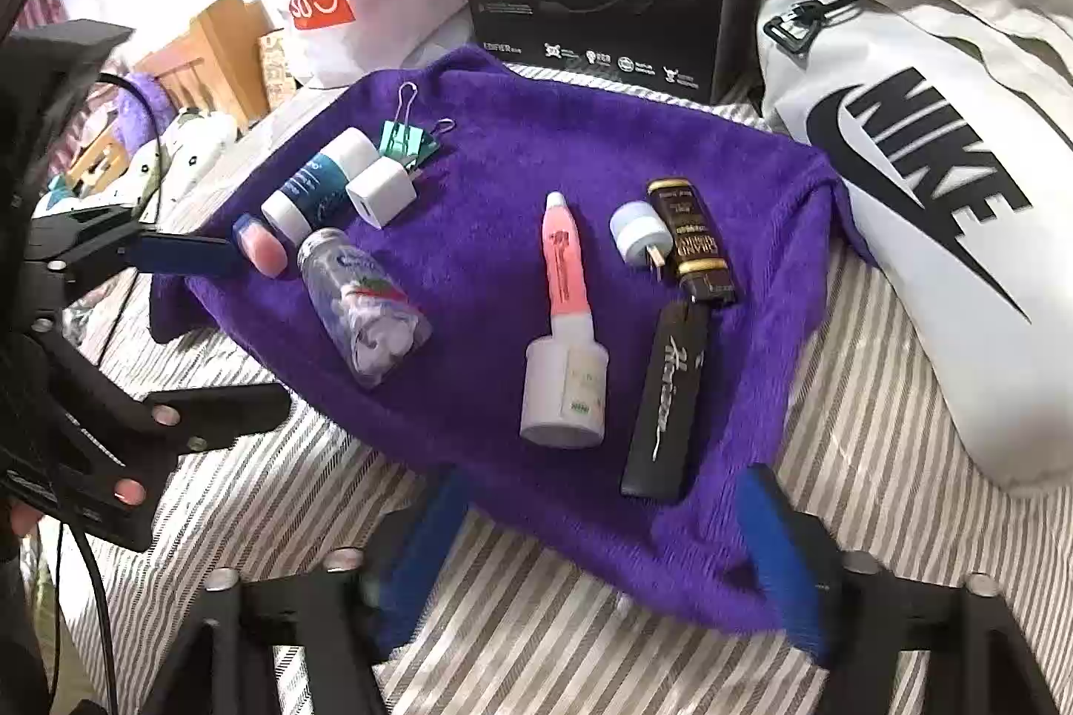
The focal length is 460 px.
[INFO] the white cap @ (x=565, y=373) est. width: 2.7 cm
